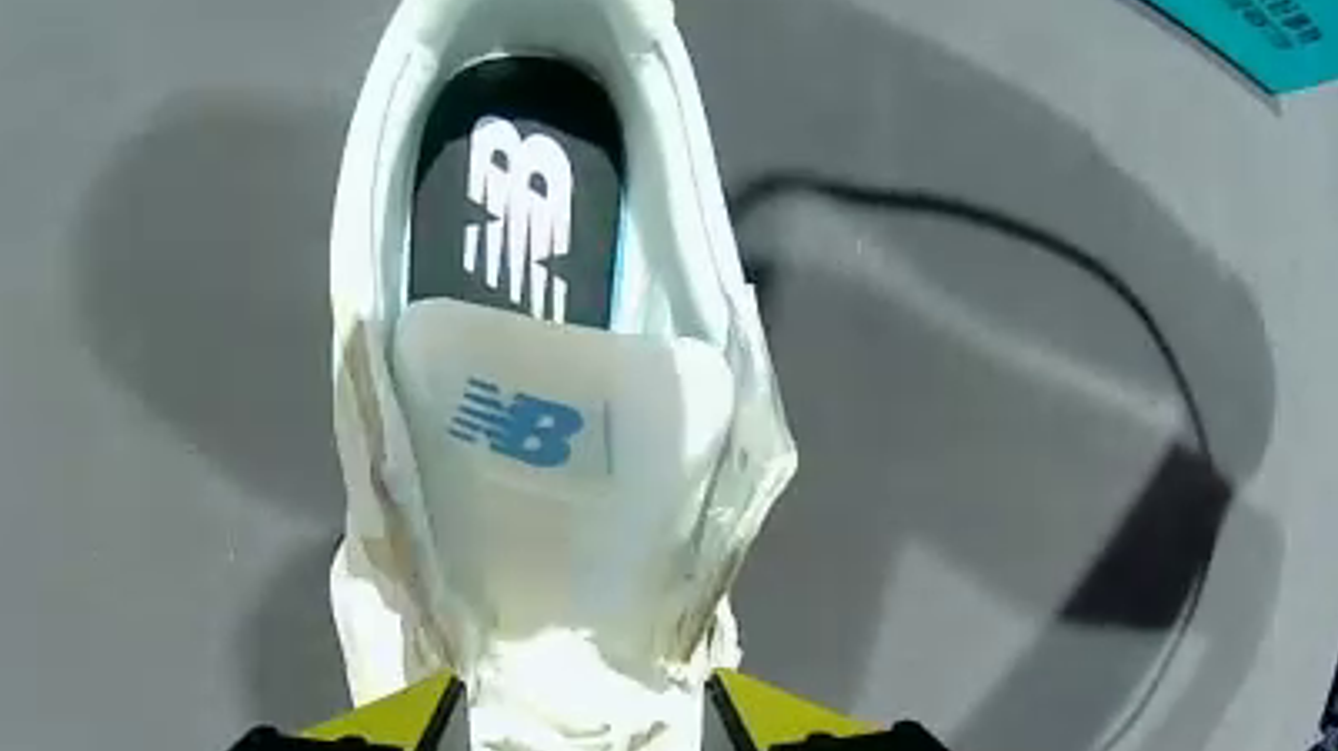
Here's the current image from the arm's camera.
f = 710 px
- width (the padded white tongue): 5.3 centimetres
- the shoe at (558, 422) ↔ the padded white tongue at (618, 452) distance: 1.2 centimetres
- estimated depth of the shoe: 13.0 centimetres
